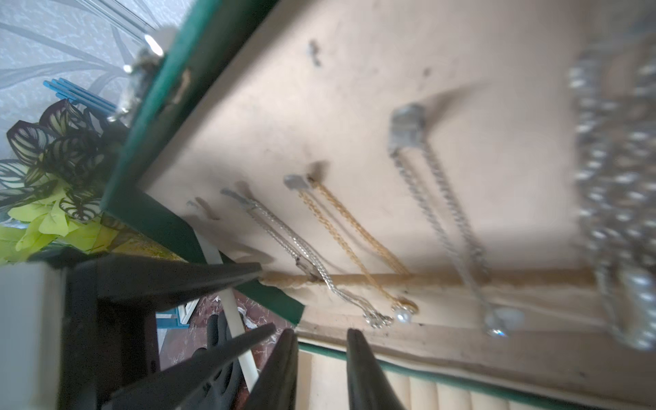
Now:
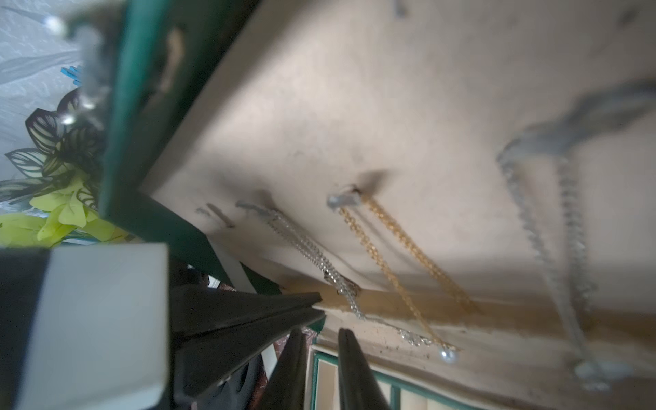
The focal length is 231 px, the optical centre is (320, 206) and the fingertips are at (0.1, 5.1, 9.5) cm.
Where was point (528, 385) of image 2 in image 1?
[461, 348]
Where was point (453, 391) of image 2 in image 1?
[405, 360]
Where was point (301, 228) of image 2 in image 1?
[274, 216]
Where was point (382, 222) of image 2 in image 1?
[332, 204]
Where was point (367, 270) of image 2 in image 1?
[330, 256]
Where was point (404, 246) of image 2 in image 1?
[351, 225]
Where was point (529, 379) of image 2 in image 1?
[461, 342]
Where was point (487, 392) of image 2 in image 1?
[431, 358]
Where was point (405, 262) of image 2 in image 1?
[355, 240]
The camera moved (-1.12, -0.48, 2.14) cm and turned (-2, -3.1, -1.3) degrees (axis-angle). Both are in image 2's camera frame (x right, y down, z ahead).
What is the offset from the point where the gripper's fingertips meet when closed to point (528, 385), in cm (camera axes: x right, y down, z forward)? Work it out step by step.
Match in image 1: (461, 348)
Lens distortion: small
Without the rotation = (461, 348) rotated by (2, 3.1, 1.3) degrees = (472, 345)
Shift in x = 472 - 528 = -56 px
Pixels from centre = 472 - 320 = 152 px
Depth = (focal length · move right - pixels from centre · move ahead) / shift = (231 · (-1.12) - 152 · 2.14) / (-56) = (-258.72 - 325.28) / (-56) = -584 / (-56) = 10.4 cm
Right of the camera ≈ 9.4 cm
Down from the camera ≈ 7.6 cm
Offset = (right, down, depth) - fingertips = (9.4, 7.6, 10.4) - (0.1, 5.1, 9.5) = (9.3, 2.5, 0.9) cm
Would closing now pinch that exact spot? no
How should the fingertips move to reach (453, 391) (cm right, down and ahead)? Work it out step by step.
Match in image 1: (405, 360)
Lens distortion: small
Without the rotation = (405, 360) rotated by (2, 3.1, 1.3) degrees = (414, 354)
Shift in x = 414 - 453 = -39 px
Pixels from centre = 414 - 320 = 94 px
Depth = (focal length · move right - pixels from centre · move ahead) / shift = (231 · (-1.12) - 94 · 2.14) / (-39) = (-258.72 - 201.16) / (-39) = -459.88 / (-39) = 11.8 cm
Right of the camera ≈ 6.8 cm
Down from the camera ≈ 8.8 cm
Offset = (right, down, depth) - fingertips = (6.8, 8.8, 11.8) - (0.1, 5.1, 9.5) = (6.7, 3.7, 2.3) cm
Would closing now pinch that exact spot? no
